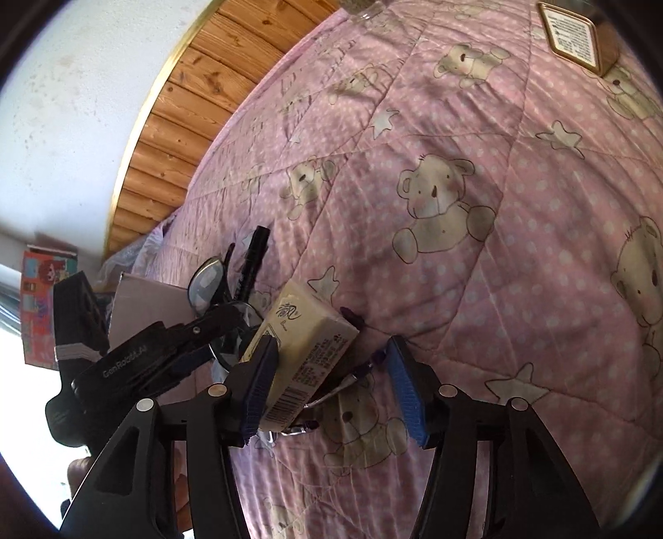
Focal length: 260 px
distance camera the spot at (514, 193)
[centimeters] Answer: 9.2
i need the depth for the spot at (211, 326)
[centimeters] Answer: 16.7
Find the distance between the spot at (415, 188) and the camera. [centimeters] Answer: 13.3
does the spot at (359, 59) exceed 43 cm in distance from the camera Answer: no
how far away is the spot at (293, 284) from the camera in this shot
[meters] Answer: 0.151
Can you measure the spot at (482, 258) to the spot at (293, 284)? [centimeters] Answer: 10.5
